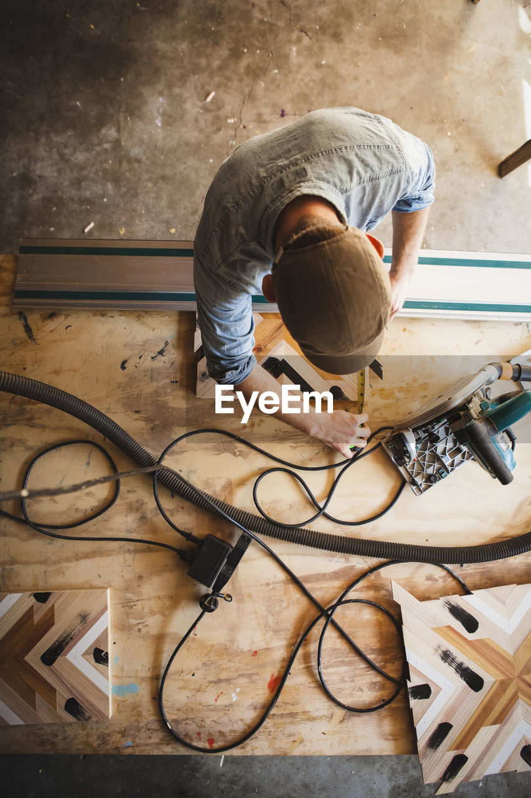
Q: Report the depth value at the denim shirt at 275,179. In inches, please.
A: 37.5 inches
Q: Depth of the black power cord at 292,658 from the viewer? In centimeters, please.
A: 143.6 centimeters
